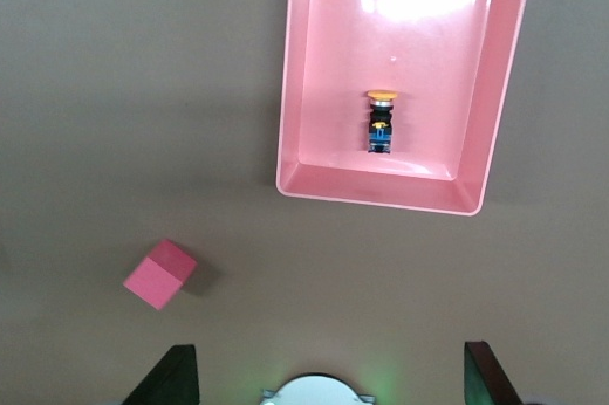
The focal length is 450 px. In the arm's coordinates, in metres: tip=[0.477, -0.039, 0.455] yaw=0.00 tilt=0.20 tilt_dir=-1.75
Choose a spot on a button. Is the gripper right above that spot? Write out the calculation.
Button: at (380, 121)
Going straight down, the gripper lands at: (360, 123)
Error right in the image ≈ 0.024 m
Error up in the image ≈ 0.010 m
Image right, in the arm's axes = (cos(yaw), sin(yaw)) = (cos(0.00), sin(0.00)) = (1.000, 0.000)
Image up, in the arm's axes = (-sin(yaw), cos(yaw)) = (0.000, 1.000)
Move = error right × image right + error up × image up = 0.024 × (1.000, 0.000) + 0.010 × (0.000, 1.000) = (0.024, 0.010) m
New position = tip + move = (0.477, -0.039) + (0.024, 0.010) = (0.501, -0.029) m
Length of the move = √(0.024² + 0.010²) = 0.026 m
Lined up (within 0.02 m)? 0.026 ≥ 0.02, so no
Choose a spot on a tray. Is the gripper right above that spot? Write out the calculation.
Tray: at (291, 53)
Going straight down, the gripper lands at: (360, 123)
Error right in the image ≈ -0.076 m
Error up in the image ≈ 0.092 m
Image right, in the arm's axes = (cos(yaw), sin(yaw)) = (cos(0.00), sin(0.00)) = (1.000, 0.000)
Image up, in the arm's axes = (-sin(yaw), cos(yaw)) = (0.000, 1.000)
Move = error right × image right + error up × image up = -0.076 × (1.000, 0.000) + 0.092 × (0.000, 1.000) = (-0.076, 0.092) m
New position = tip + move = (0.477, -0.039) + (-0.076, 0.092) = (0.401, 0.053) m
Length of the move = √((-0.076)² + 0.092²) = 0.119 m
Lined up (within 0.02 m)? 0.119 ≥ 0.02, so no
